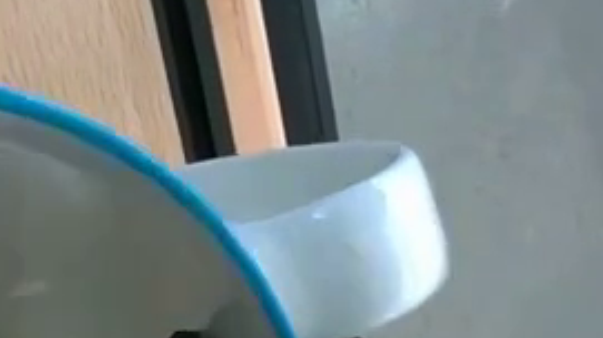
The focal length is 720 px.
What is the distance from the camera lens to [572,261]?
1.553 meters

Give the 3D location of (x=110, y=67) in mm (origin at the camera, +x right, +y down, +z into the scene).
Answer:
(-46, -24, 171)

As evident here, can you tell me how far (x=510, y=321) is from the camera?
150.5 centimetres

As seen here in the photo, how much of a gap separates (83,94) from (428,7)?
120.4cm

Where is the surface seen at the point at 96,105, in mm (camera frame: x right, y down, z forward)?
(-49, -15, 170)

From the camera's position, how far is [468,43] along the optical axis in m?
1.365

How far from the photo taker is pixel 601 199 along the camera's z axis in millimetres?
1563

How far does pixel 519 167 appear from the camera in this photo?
4.786 feet

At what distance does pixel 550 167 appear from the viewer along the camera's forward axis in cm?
149.3

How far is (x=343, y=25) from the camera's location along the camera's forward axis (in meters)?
1.246

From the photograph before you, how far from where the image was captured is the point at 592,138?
153.0cm

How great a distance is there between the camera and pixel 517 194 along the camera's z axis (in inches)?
57.68

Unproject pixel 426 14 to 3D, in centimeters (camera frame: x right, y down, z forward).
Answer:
(20.4, -25.9, 131.6)

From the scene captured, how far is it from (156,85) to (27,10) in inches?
1.37

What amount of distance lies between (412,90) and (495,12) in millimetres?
211

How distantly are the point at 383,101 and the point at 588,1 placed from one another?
466 mm
